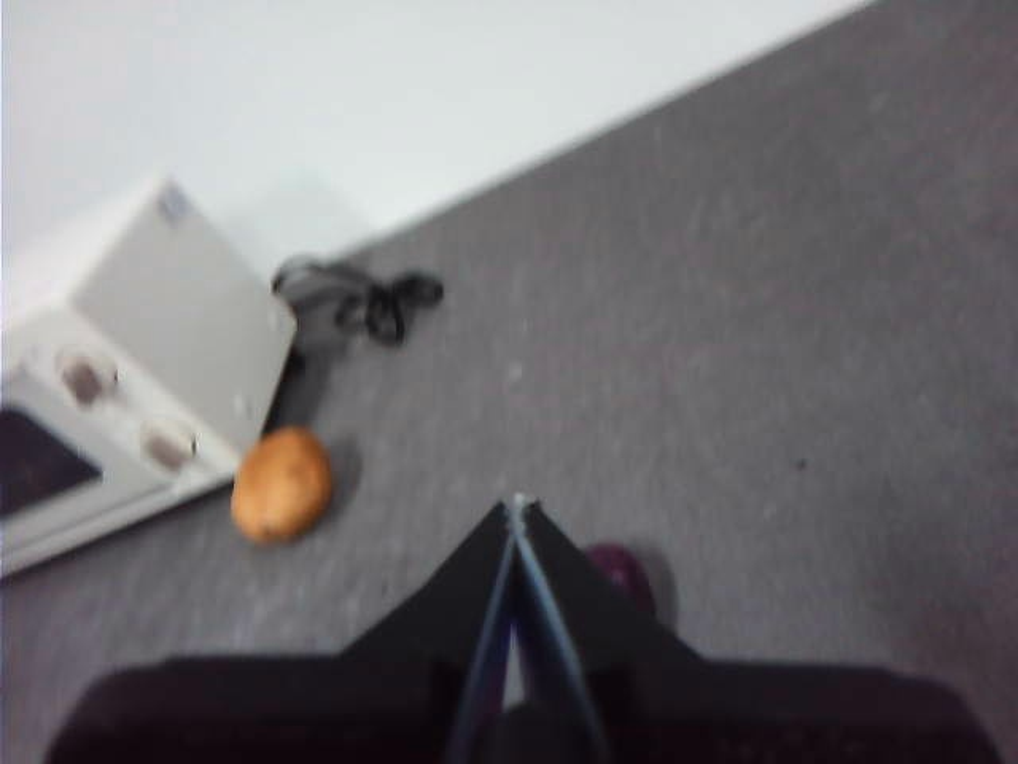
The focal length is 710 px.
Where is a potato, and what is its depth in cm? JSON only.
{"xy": [283, 486], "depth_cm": 47.1}
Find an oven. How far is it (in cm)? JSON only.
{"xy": [129, 366], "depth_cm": 47.7}
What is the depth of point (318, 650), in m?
0.42
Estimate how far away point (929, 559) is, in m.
0.30
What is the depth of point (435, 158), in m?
0.80
